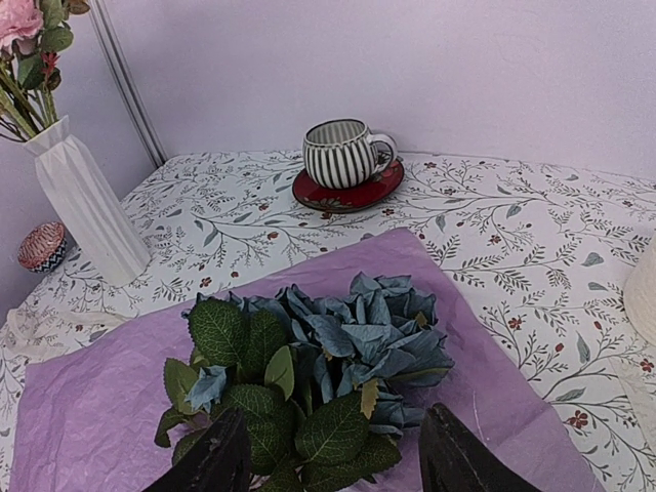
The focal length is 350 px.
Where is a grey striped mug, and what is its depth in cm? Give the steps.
Position in the image: (340, 153)
Opposite edges: (303, 153), (396, 153)
Apparent size = 396 − 303 = 93 px
Physical size ≈ 12.0 cm
Distance from the camera = focal length × physical size ÷ apparent size = 350 × 12.0 ÷ 93 = 45.2 cm
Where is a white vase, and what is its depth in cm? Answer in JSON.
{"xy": [80, 195], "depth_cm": 34.8}
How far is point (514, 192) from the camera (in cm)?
41.5
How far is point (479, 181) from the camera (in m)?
0.446
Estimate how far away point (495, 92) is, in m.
0.414
